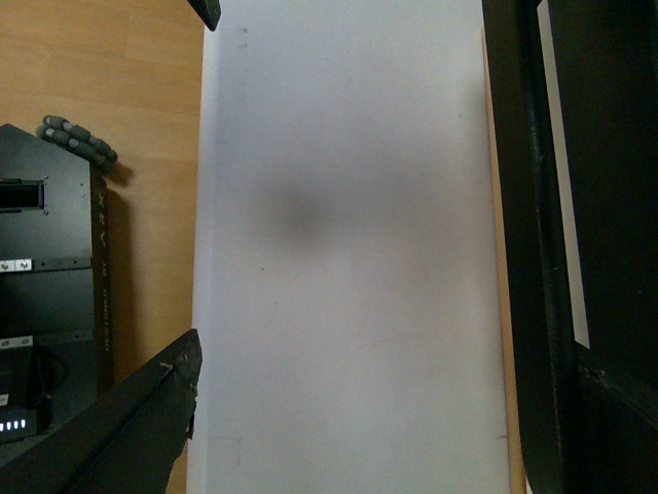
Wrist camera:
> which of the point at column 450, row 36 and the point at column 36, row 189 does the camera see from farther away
point at column 36, row 189
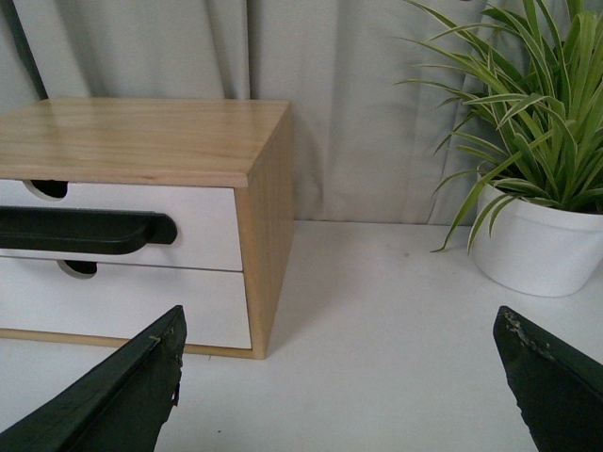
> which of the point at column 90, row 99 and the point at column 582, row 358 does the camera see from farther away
point at column 90, row 99
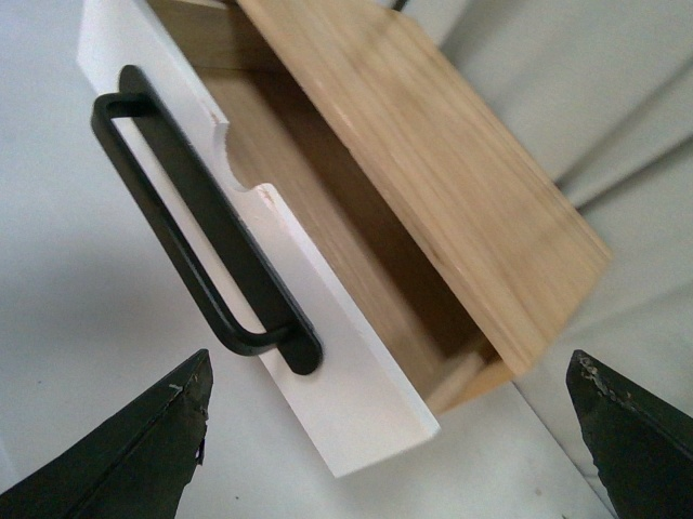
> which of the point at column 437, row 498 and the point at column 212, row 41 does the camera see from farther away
point at column 437, row 498
